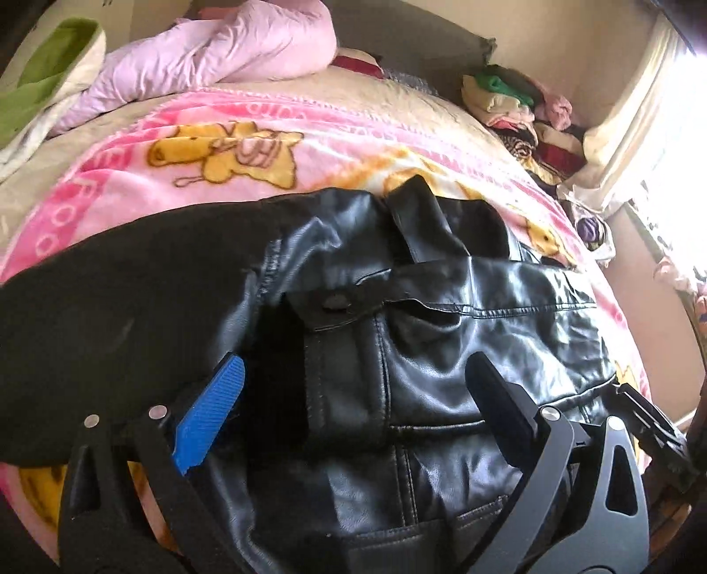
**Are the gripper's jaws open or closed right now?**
Open

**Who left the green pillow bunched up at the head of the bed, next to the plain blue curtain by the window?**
The curtain is cream, not blue.

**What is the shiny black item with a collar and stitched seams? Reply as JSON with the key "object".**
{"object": "jacket"}

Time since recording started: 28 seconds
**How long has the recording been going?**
28 seconds

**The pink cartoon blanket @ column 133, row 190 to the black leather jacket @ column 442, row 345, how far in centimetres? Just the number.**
31.1

